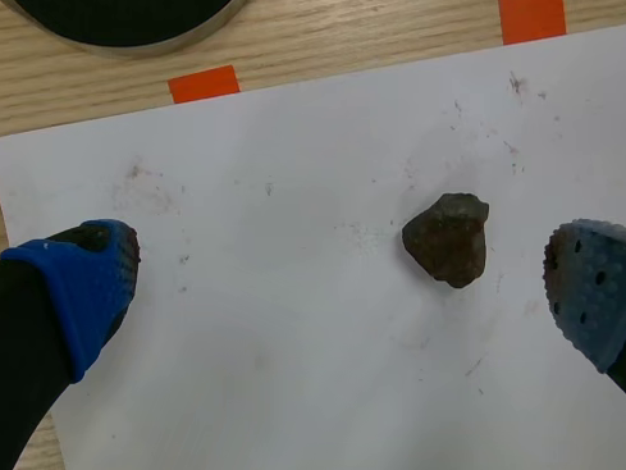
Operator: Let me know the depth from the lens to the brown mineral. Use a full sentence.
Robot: Along the camera's viewing axis, the brown mineral is 14.5 centimeters out.
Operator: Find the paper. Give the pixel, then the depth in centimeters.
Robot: 309,443, 16.4 centimeters
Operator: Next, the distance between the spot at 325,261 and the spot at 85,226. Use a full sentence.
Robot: The distance separating the spot at 325,261 and the spot at 85,226 is roughly 7.9 centimeters.
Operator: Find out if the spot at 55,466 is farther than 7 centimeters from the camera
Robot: yes
